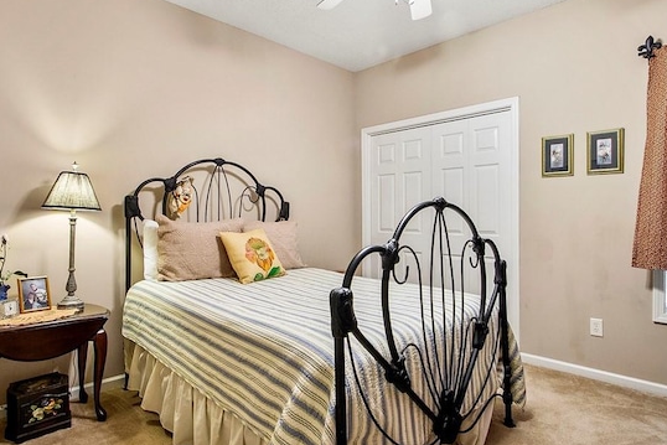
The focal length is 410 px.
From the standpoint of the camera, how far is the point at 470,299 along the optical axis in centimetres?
211

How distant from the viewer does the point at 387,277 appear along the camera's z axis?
4.54ft

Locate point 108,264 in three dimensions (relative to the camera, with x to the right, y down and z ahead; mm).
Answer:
(-1451, 268, 2667)

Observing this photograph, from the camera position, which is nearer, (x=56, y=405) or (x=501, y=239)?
(x=56, y=405)

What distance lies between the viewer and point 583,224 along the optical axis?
2.85 metres

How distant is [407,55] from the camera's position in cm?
383

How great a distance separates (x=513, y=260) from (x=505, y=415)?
131 centimetres

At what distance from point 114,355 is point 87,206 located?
3.44ft

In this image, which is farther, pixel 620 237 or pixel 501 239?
pixel 501 239

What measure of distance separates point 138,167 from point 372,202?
226 cm

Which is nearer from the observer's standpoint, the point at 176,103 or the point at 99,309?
the point at 99,309

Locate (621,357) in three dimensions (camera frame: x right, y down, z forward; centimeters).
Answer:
(188, 88, 270)

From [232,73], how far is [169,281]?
1.76m

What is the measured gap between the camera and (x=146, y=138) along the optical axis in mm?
2818

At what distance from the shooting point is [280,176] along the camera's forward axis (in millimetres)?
3664

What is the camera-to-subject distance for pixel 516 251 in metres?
3.17

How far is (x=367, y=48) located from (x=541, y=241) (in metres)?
2.23

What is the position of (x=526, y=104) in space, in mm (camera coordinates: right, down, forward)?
(1463, -897, 3083)

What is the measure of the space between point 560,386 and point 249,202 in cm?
260

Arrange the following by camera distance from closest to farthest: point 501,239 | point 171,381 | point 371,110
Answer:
point 171,381
point 501,239
point 371,110

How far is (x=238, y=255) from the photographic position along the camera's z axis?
8.69 feet

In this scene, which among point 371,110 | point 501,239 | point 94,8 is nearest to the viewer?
point 94,8

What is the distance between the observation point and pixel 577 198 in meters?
2.88
